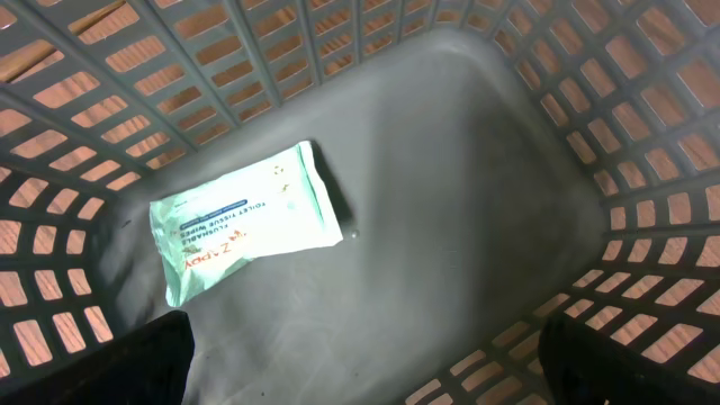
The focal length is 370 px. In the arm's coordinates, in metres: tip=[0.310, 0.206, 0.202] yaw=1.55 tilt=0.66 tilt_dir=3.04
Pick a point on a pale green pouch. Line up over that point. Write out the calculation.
Pale green pouch: at (255, 214)
Spot straight below the gripper: (346, 296)
Error right in the image ≈ -0.064 m
Error up in the image ≈ 0.057 m
Image right, in the arm's axes = (cos(yaw), sin(yaw)) = (cos(1.55), sin(1.55)) = (0.021, 1.000)
Image up, in the arm's axes = (-sin(yaw), cos(yaw)) = (-1.000, 0.021)
Move = error right × image right + error up × image up = -0.064 × (0.021, 1.000) + 0.057 × (-1.000, 0.021) = (-0.058, -0.063) m
New position = tip + move = (0.310, 0.206) + (-0.058, -0.063) = (0.252, 0.143) m
Distance to move = √((-0.058)² + (-0.063)²) = 0.086 m
Lined up already (within 0.02 m)? 0.086 ≥ 0.02, so no
